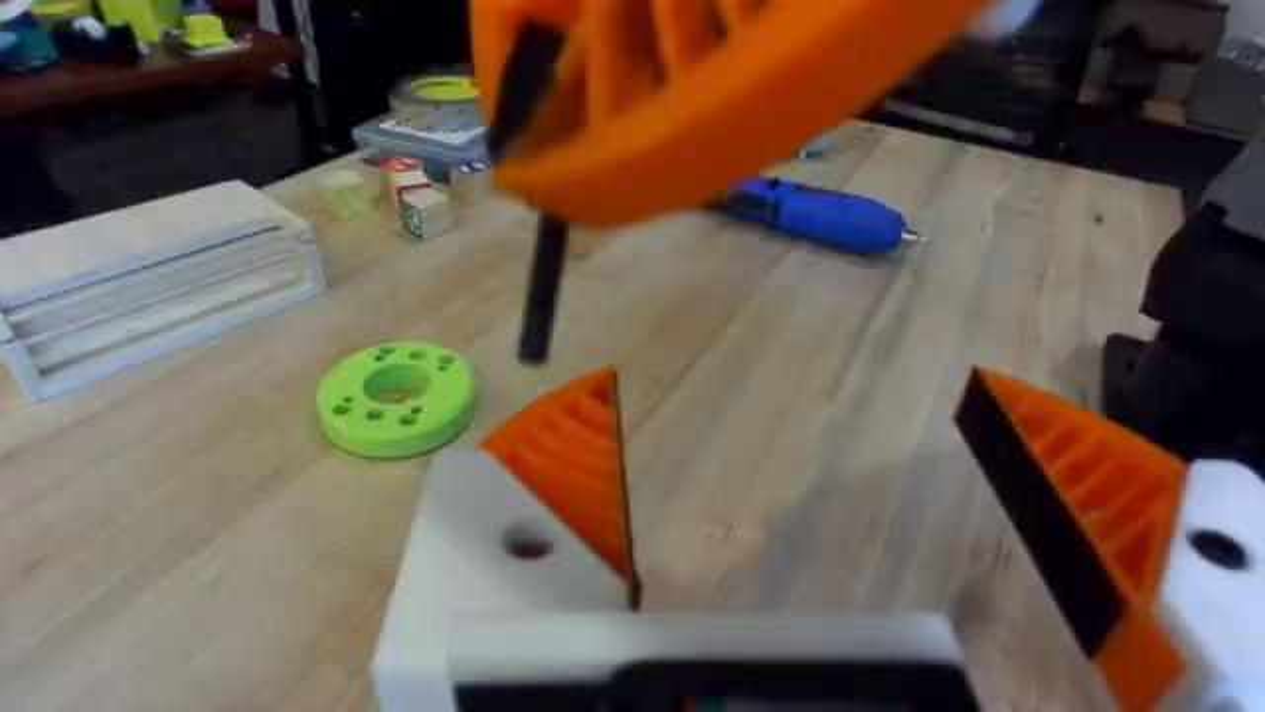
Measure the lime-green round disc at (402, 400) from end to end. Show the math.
Real span ~ 8.7 cm
Opposite edges: (317, 400), (475, 400)
Apparent span = 475 - 317 = 158 px
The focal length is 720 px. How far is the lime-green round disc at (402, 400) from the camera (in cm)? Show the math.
Depth = focal length * real span / apparent span = 720 * 8.7 / 158 = 39.6 cm
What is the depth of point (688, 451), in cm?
41.3
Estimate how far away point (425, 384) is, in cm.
43.2
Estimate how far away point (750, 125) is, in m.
0.07
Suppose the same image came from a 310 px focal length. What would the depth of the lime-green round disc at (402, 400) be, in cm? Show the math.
Depth = focal length * real span / apparent span = 310 * 8.7 / 158 = 17.1 cm
